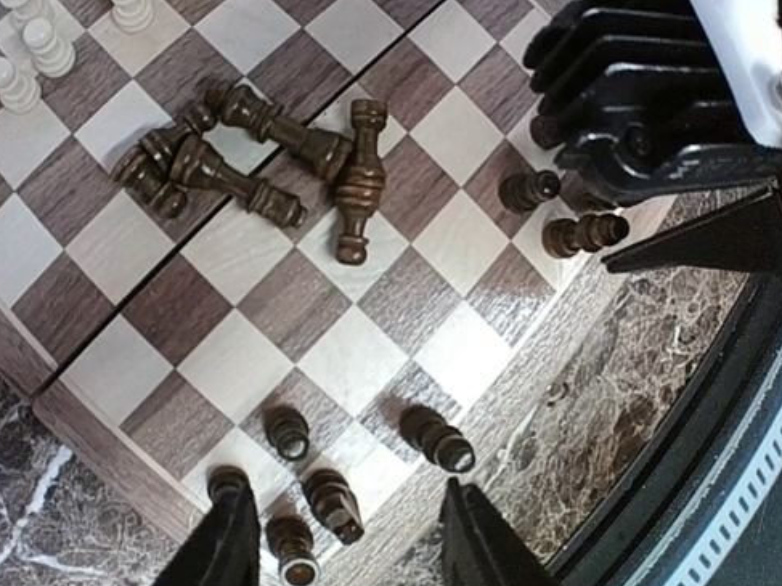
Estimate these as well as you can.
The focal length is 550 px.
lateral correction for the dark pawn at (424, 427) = right
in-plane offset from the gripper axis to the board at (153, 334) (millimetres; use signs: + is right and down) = [-67, 24]
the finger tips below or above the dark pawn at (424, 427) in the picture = below
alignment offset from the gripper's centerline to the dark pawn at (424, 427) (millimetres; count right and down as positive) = [27, 53]
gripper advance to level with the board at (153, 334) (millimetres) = 88
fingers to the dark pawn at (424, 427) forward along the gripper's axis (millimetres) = 74
